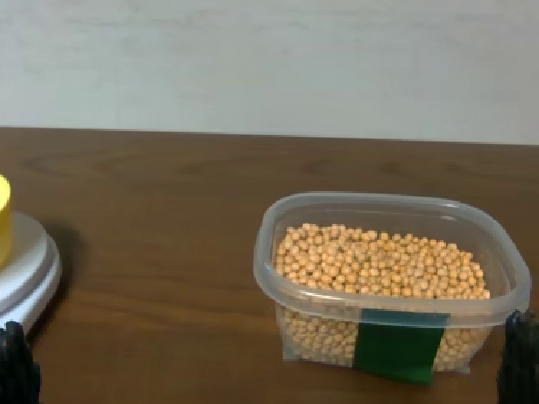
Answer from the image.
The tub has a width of 155 mm.
